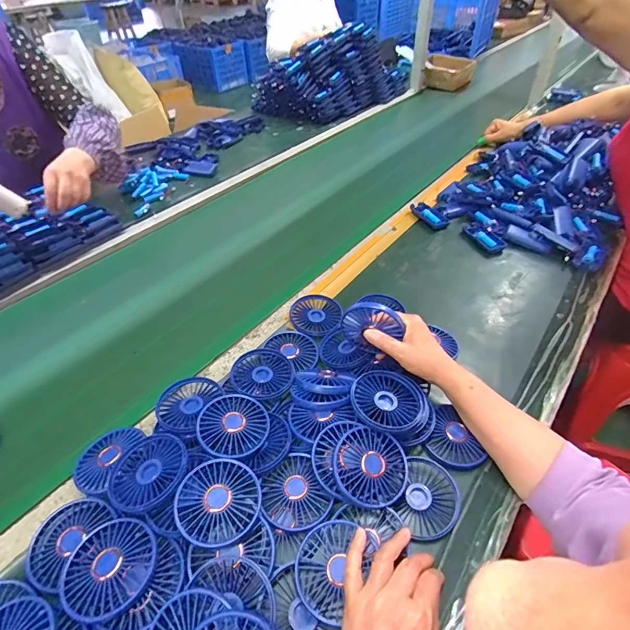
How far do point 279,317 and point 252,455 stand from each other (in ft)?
0.832

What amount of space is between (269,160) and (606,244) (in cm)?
81.1

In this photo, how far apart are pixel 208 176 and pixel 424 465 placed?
85.7 centimetres

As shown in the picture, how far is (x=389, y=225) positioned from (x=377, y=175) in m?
0.505

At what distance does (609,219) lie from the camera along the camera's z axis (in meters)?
0.852

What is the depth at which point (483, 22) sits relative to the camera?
5.149 ft

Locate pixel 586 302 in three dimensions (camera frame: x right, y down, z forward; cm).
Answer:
(46.9, -2.1, 70.1)

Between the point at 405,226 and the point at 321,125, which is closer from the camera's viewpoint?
the point at 405,226

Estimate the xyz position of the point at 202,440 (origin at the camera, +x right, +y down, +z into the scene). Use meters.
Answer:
(-0.133, 0.148, 0.478)

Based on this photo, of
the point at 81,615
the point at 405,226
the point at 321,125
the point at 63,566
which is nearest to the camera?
the point at 81,615

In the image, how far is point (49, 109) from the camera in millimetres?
910

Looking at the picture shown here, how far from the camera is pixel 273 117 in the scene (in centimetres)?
132.2

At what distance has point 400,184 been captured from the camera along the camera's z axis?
1308 millimetres

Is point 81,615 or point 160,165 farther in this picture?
point 160,165

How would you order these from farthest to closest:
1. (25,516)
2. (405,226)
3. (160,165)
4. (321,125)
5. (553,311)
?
(321,125) > (160,165) > (405,226) > (553,311) > (25,516)

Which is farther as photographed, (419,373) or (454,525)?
(419,373)

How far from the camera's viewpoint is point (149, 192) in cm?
95.3

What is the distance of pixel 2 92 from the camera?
2.819 feet

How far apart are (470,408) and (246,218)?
2.794 ft

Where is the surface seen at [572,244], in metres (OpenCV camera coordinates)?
(0.498, -0.136, 0.783)

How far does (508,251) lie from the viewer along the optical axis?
788 millimetres

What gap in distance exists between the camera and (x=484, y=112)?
1332 millimetres

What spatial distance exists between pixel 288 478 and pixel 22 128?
982 mm
